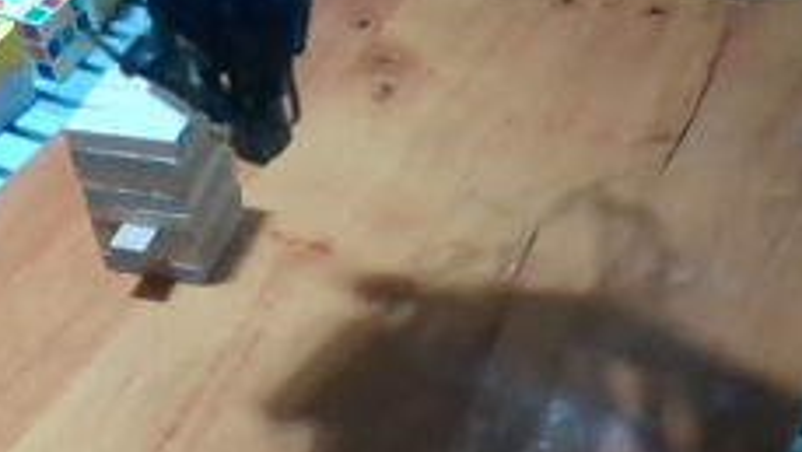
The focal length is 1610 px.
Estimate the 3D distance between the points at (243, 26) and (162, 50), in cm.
5.1
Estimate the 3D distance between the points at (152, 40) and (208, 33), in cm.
2.9
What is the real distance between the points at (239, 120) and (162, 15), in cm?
7.7
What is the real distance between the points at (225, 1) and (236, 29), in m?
0.019
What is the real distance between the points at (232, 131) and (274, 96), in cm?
2.9
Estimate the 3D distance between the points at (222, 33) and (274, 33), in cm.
3.7
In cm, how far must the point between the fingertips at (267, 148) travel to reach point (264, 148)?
1.8
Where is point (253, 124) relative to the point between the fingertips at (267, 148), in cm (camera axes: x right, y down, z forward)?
-0.4, -0.8, -2.8
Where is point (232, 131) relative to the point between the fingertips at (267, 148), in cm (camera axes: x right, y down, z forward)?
-1.5, -0.5, -2.5
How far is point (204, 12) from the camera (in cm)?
79.2
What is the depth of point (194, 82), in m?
0.801
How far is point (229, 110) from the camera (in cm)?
82.9
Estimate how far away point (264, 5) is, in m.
0.817
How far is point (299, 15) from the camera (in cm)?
84.8
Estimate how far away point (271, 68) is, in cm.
84.5
